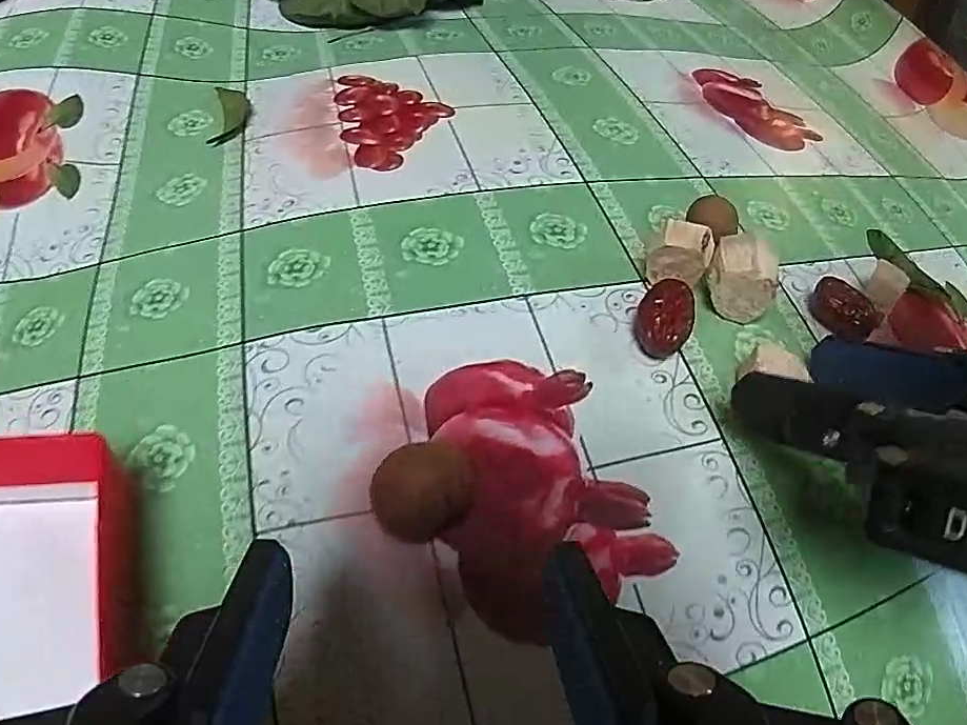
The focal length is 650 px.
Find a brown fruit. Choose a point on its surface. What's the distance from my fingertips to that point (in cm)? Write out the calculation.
Where the fingertips would meet: pixel (415, 556), depth ≈ 13.1 cm
Brown fruit: pixel (421, 485), depth ≈ 15.2 cm
Forward = object depth - fingertip depth = 15.2 - 13.1 = 2.1 cm
Right of the fingertips ≈ 0.1 cm
Down from the fingertips ≈ -1.2 cm
Total distance = sqrt(forward^2 + right^2 + down^2) = sqrt(2.1^2 + 0.1^2 + (-1.2)^2) = 2.4 cm
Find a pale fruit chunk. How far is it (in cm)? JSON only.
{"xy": [742, 277], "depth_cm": 19.3}
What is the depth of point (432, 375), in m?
0.193
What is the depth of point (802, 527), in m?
0.161
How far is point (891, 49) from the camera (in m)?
0.335
